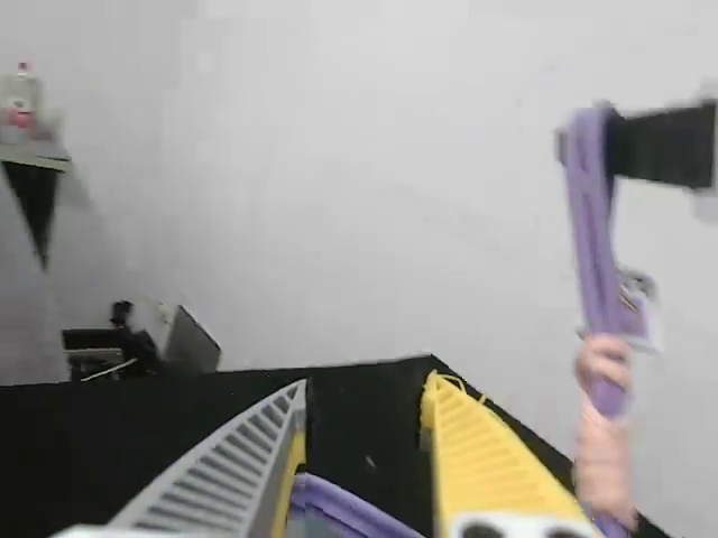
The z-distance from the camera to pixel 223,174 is 1.361 m.
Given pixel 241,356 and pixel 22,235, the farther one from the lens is pixel 241,356.
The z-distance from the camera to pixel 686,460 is 0.570 m.
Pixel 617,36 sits 0.622 m from the camera.
